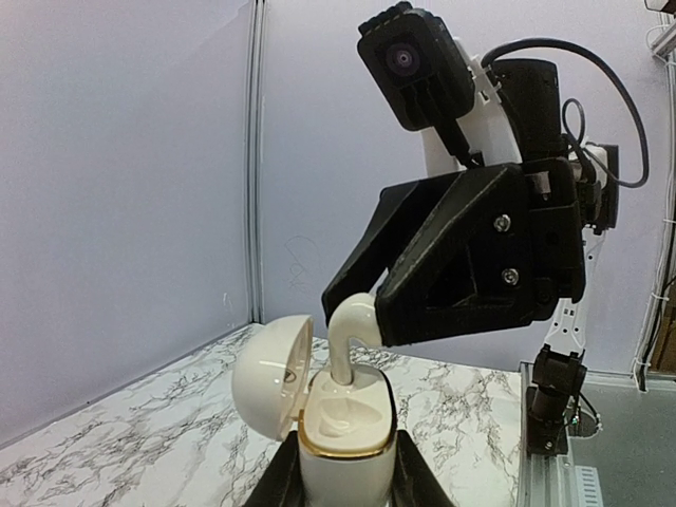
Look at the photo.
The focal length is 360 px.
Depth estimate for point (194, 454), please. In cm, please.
44.4 centimeters
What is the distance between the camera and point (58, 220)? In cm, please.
48.2 centimeters
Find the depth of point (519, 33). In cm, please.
58.8 centimeters
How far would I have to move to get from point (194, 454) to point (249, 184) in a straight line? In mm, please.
700 millimeters
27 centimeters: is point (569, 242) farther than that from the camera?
no
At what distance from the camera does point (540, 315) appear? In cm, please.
13.3 centimeters
